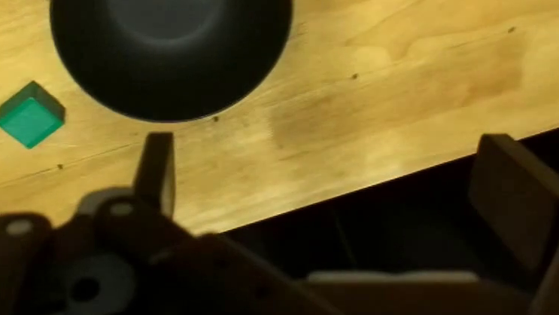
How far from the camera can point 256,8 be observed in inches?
15.99

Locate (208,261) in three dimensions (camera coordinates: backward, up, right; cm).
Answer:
(-9.1, -1.7, -1.2)

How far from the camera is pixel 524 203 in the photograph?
143 millimetres

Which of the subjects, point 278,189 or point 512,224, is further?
point 278,189

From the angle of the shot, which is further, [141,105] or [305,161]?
[305,161]

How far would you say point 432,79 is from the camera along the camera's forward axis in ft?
1.713

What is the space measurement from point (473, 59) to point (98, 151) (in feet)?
1.146

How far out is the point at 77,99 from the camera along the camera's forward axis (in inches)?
17.26

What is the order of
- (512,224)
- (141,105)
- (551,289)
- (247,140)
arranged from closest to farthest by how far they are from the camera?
(551,289) → (512,224) → (141,105) → (247,140)

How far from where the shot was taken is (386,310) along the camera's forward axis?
0.092 m

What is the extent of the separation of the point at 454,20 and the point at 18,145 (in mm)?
390

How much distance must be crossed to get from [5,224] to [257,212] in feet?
1.523

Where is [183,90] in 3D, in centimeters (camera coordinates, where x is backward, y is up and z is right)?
(-42.5, 5.2, -7.6)

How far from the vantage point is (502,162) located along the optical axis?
15.2cm

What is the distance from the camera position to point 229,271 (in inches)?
3.49

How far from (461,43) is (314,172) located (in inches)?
7.04

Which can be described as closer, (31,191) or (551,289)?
(551,289)

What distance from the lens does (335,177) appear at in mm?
563

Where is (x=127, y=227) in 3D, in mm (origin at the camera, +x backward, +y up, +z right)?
(-106, -14, -30)

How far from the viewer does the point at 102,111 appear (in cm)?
45.0

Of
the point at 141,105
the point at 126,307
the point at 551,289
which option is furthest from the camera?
the point at 141,105

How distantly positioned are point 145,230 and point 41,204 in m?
0.428

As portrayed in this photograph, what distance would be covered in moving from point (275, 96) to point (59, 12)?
20.2cm
